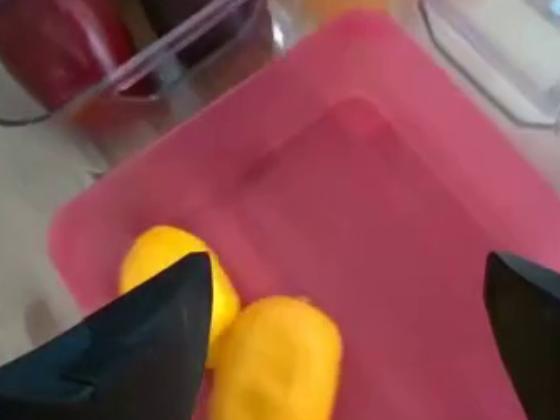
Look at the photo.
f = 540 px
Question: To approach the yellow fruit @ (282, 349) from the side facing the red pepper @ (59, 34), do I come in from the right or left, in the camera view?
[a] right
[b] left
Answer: b

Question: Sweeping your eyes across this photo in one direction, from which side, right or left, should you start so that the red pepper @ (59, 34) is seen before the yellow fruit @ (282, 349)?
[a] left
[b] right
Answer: a

